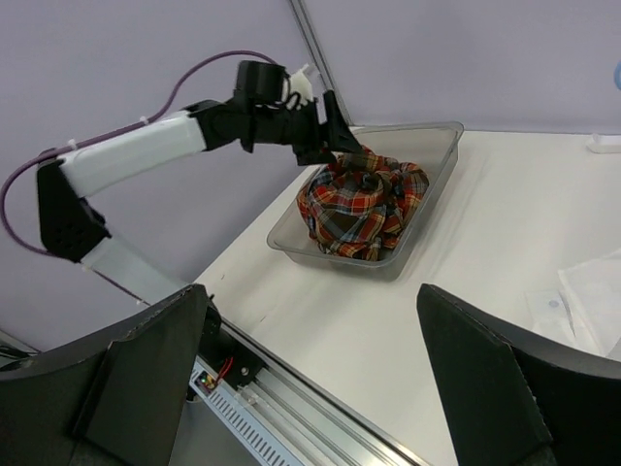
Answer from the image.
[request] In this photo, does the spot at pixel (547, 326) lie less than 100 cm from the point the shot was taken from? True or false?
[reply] true
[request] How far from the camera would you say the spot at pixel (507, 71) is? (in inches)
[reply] 31 in
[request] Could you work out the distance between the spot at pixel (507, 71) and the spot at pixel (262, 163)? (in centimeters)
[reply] 64 cm
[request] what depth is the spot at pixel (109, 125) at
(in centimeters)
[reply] 78 cm
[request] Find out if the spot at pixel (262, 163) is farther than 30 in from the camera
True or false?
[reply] true
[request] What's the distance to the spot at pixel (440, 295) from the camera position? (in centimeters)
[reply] 12 cm
